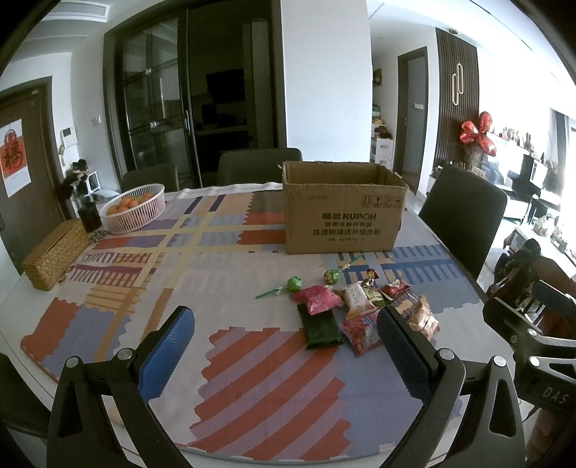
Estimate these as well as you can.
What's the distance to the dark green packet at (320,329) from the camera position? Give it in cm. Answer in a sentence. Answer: The range from the camera to the dark green packet at (320,329) is 28.7 centimeters.
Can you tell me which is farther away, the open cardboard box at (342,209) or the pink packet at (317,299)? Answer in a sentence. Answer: Comparing the open cardboard box at (342,209) with the pink packet at (317,299), the object at greater depth is the open cardboard box.
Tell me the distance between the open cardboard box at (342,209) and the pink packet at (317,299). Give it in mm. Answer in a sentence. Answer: Going straight from the open cardboard box at (342,209) to the pink packet at (317,299) covers 170 millimeters.
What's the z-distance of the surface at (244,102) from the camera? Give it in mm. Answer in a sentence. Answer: The surface at (244,102) lies at roughly 1467 millimeters from the camera.
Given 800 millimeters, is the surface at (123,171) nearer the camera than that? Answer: No
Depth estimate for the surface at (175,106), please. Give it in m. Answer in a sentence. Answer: The distance from the camera to the surface at (175,106) is 1.347 meters.
